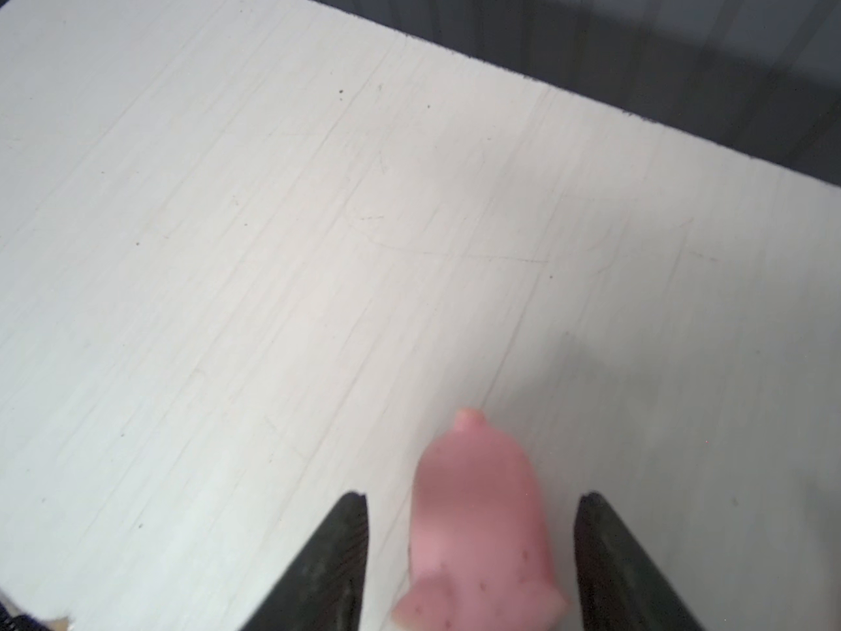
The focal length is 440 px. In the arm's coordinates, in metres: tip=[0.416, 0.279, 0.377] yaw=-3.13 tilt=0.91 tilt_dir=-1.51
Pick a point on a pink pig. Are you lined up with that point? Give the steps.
Pink pig: at (484, 603)
Where the gripper would land if lowered vertically: (472, 511)
Offset right in the image ≈ 0.004 m
Offset up in the image ≈ -0.014 m
Image right, in the arm's axes = (cos(yaw), sin(yaw)) = (cos(-3.13), sin(-3.13)) = (-1.000, -0.012)
Image up, in the arm's axes = (-sin(yaw), cos(yaw)) = (0.012, -1.000)
Move = offset right × image right + offset up × image up = 0.004 × (-1.000, -0.012) + (-0.014) × (0.012, -1.000) = (-0.004, 0.014) m
Target = tip + move = (0.416, 0.279) + (-0.004, 0.014) = (0.412, 0.293) m
Length of the move = √((-0.004)² + 0.014²) = 0.015 m
Lined up (within 0.02 m)? 0.015 < 0.02, so yes
